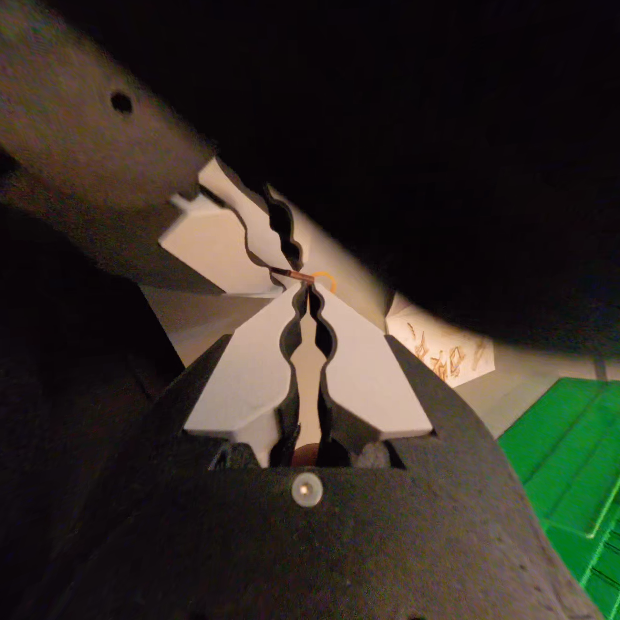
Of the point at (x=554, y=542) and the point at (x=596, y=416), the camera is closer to the point at (x=596, y=416).
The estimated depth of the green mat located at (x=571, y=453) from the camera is 27 cm.
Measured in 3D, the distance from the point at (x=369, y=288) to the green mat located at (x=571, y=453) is 27 cm.
